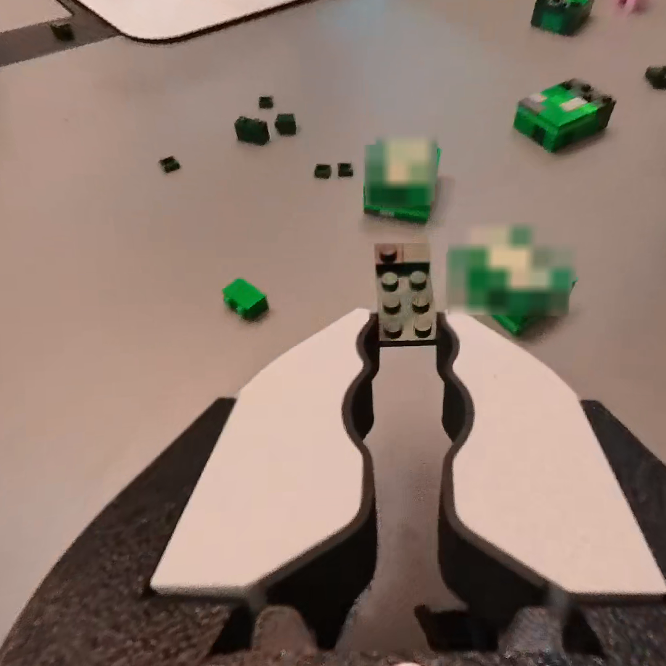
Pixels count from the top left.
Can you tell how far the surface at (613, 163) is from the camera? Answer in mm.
The surface at (613, 163) sits about 263 millimetres away.
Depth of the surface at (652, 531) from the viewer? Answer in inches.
Looks like 2.5 inches.
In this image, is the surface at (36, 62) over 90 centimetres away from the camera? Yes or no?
No.
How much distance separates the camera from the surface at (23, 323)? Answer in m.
0.219 metres, roughly.
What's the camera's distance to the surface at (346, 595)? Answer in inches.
I'd estimate 2.9 inches.
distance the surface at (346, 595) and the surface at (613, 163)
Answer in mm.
They're about 281 millimetres apart.
